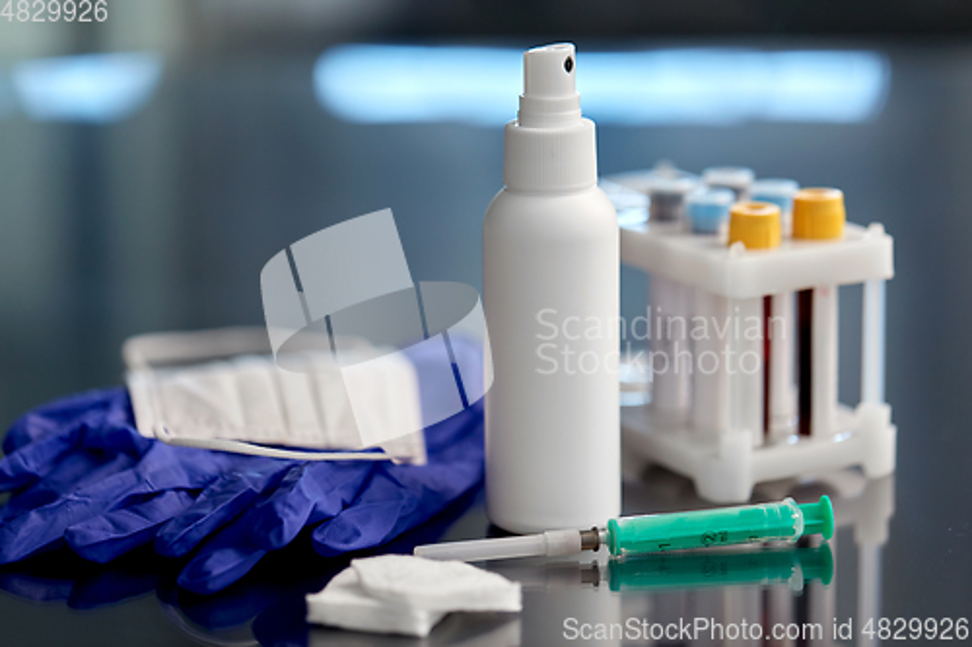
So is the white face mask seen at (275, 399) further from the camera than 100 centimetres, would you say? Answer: no
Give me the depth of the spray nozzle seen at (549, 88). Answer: 50.9 centimetres
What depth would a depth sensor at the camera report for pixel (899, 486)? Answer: 57.7 centimetres
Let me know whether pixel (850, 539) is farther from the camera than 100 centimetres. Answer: no
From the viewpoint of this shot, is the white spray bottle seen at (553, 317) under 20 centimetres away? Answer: no
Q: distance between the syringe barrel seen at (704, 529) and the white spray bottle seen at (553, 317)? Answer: 7.8 centimetres
